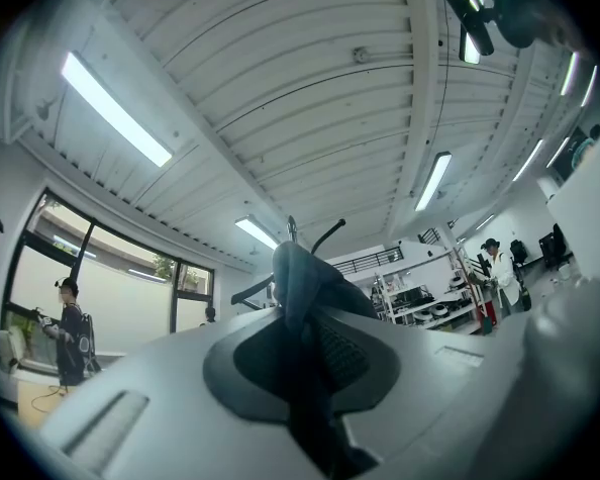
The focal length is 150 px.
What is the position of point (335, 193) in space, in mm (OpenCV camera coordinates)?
(514, -663, 2099)

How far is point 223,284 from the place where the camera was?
3346mm

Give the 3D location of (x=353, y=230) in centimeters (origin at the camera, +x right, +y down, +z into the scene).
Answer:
(116.6, -19.6, 326.5)

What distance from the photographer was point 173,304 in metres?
2.213

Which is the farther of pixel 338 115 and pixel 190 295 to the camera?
pixel 190 295

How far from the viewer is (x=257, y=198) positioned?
1736 millimetres

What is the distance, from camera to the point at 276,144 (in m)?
1.315

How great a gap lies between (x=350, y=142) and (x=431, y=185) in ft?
4.116

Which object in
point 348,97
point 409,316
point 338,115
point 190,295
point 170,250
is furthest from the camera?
point 409,316

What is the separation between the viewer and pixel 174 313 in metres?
2.169

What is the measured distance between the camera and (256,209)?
2154mm

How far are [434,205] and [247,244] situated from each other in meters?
4.157

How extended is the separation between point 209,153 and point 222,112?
36.4 cm

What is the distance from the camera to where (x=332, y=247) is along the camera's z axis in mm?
3921

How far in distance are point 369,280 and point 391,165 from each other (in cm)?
598.6

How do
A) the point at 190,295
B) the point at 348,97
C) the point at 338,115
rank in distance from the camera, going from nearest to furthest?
the point at 348,97
the point at 338,115
the point at 190,295

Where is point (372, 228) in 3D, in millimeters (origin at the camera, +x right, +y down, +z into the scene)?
(1645, -245, 3301)

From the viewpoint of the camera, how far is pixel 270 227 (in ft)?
8.770

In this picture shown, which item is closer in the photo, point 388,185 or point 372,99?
point 372,99

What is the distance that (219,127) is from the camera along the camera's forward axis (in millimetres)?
1049

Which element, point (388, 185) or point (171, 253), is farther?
point (171, 253)

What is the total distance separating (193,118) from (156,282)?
2.702 meters

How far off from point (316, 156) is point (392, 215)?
81.12 inches
